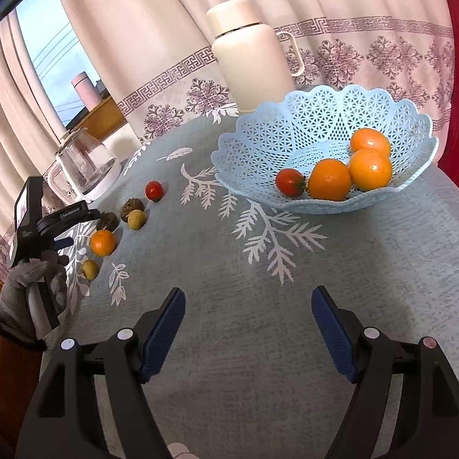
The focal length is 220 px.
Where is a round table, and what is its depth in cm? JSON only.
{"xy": [356, 282], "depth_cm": 12.5}
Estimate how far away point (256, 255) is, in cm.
17.2
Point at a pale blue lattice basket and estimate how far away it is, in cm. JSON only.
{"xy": [286, 117], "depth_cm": 25.1}
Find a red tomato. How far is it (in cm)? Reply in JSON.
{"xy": [290, 182], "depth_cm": 18.6}
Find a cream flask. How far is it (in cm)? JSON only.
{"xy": [254, 53], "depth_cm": 26.0}
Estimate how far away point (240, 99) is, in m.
0.337
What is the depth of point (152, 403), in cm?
11.1
